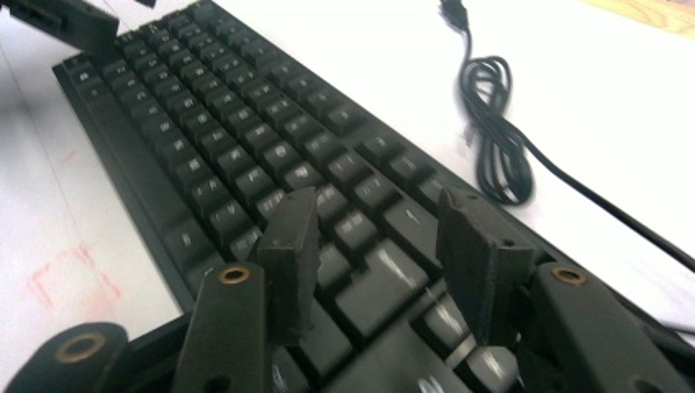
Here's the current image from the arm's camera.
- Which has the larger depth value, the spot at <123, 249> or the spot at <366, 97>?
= spot at <366, 97>
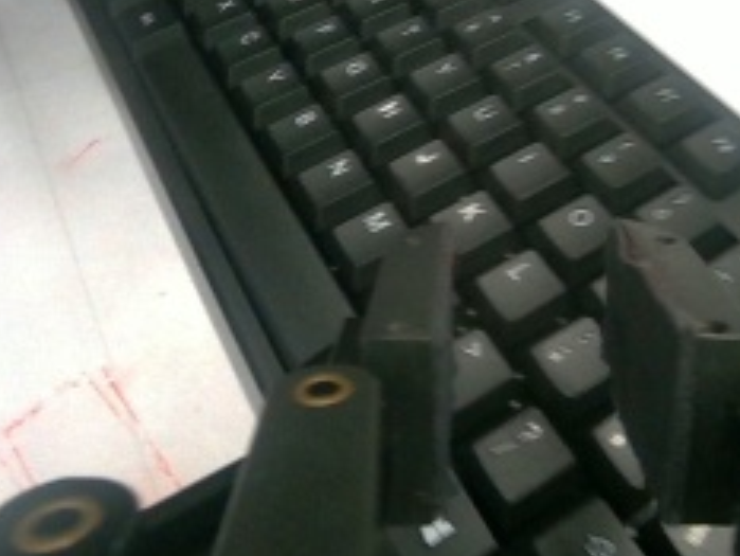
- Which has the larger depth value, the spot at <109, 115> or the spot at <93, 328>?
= spot at <109, 115>
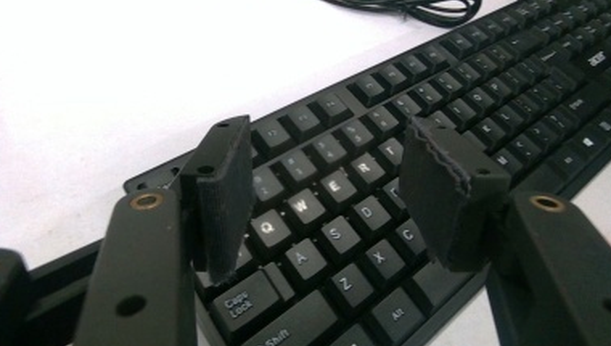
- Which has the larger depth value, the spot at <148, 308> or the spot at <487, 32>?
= spot at <487, 32>
